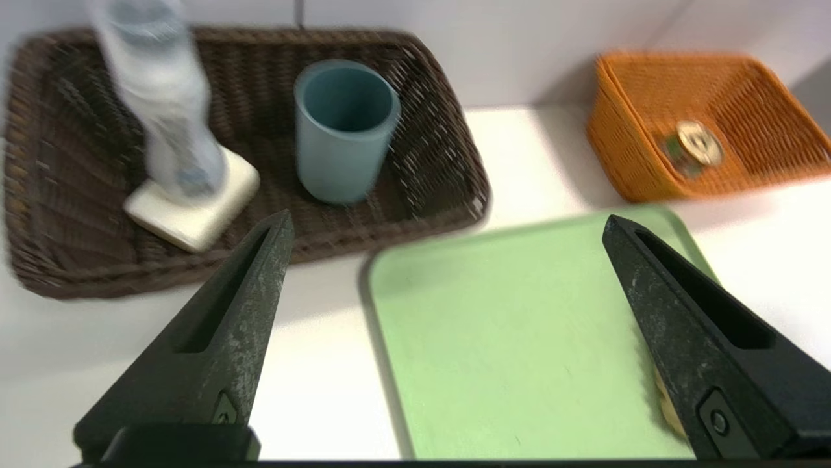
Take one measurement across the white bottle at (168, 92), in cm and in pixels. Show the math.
True size ≈ 4.5 cm
Edges: (128, 107), (206, 80)
Size in pixels = √((206 − 128)² + (107 − 80)²) = 83 px
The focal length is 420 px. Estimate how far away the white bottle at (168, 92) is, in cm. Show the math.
Depth = focal length × true size / size in pixels = 420 × 4.5 / 83 = 22.8 cm
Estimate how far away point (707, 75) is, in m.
0.539
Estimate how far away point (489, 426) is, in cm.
33.3
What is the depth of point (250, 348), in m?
0.089
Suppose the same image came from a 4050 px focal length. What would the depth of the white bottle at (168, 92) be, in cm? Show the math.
Depth = focal length × true size / size in pixels = 4050 × 4.5 / 83 = 219.6 cm
